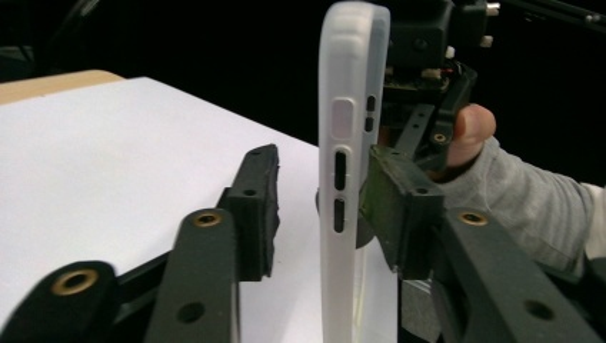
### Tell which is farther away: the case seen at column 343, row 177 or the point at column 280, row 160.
the point at column 280, row 160

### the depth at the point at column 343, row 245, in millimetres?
88 millimetres

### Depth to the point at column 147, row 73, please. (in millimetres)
1107 millimetres

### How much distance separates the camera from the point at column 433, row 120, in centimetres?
17.4 centimetres

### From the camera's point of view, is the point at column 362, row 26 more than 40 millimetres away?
yes

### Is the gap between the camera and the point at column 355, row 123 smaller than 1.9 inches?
no

